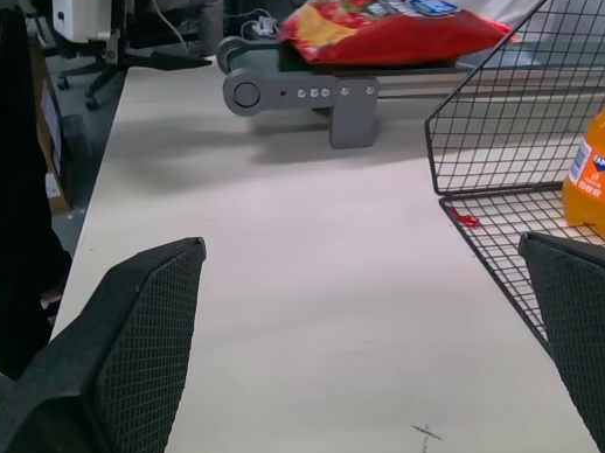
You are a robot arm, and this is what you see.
Input: Find the distance between the conveyor at pixel <304, 91> and the camera. (Unit: millimeters) Roughly is fine. Digits only.
Output: 410
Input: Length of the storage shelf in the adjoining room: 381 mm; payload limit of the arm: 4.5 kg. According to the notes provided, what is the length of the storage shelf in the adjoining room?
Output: The storage shelf in the adjoining room is 381 mm long.
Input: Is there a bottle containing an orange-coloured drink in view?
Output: Yes, at the right edge.
Input: How far is the point at <278, 378> from where the picture was taken (millimeters)? Roughly is fine. Digits only.
Output: 243
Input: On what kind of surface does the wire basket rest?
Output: A white tabletop.
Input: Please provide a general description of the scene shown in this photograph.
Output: Two dark, textured gripper fingers extend over a largely empty white tabletop. A red snack bag rests on a conveyor with a grey frame at the far side, and a black wire mesh basket holding a bottle of orange drink stands on the right. Part of a cluttered room is visible in the background on the left.
